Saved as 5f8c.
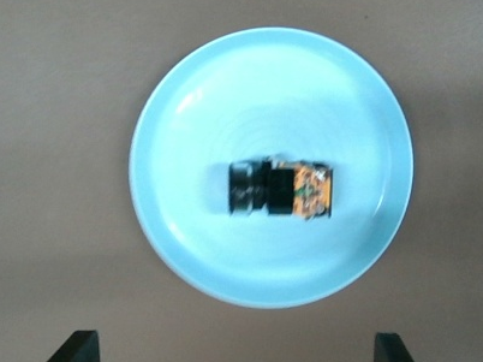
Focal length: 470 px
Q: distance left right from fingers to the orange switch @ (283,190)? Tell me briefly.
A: 0.8 inches right, approximately.
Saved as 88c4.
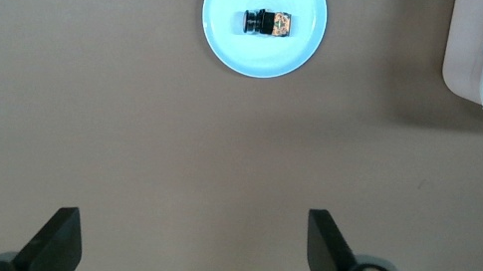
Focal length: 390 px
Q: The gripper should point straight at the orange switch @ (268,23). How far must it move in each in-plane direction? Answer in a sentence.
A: Shift it 3.3 inches right and 4.6 inches up.
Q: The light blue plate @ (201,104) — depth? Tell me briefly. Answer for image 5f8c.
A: Depth: 12.3 inches.
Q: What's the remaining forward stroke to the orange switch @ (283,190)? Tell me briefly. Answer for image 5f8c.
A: 5.4 inches from the fingertips.
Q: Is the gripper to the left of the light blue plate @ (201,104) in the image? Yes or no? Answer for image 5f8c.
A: no
